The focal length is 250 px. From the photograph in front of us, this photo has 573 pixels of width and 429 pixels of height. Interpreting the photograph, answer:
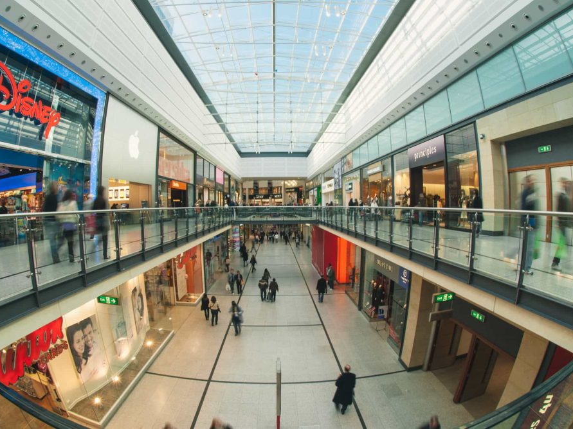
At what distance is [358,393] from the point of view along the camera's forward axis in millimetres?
6692

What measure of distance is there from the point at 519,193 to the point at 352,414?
8063mm

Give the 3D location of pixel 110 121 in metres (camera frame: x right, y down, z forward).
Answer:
(-7.43, -3.94, 10.14)

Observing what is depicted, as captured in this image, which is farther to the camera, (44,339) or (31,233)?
(44,339)

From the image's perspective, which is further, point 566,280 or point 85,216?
point 85,216

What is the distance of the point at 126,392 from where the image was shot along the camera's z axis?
6327 mm

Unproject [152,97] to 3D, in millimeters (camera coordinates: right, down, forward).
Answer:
(-6714, -5843, 12158)

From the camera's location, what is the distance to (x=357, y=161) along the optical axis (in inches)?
783

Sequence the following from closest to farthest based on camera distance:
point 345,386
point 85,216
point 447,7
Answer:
point 85,216 → point 345,386 → point 447,7

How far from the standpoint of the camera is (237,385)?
6748 mm

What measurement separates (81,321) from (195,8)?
13.9 metres

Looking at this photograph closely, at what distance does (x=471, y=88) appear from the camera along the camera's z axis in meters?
9.26

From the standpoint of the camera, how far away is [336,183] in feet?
82.8

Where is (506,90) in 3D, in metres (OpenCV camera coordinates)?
(6.67, -3.77, 7.95)

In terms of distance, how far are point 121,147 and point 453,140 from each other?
1404 centimetres

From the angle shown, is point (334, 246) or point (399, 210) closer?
point (399, 210)

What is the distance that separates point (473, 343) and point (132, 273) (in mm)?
8641

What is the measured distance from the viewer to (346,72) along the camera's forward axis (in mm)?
17361

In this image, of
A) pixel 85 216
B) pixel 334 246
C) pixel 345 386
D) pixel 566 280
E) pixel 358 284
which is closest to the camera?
pixel 566 280

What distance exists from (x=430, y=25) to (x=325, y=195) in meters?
21.1

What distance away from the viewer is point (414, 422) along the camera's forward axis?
229 inches

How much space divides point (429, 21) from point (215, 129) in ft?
57.5

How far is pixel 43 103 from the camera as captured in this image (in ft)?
24.9
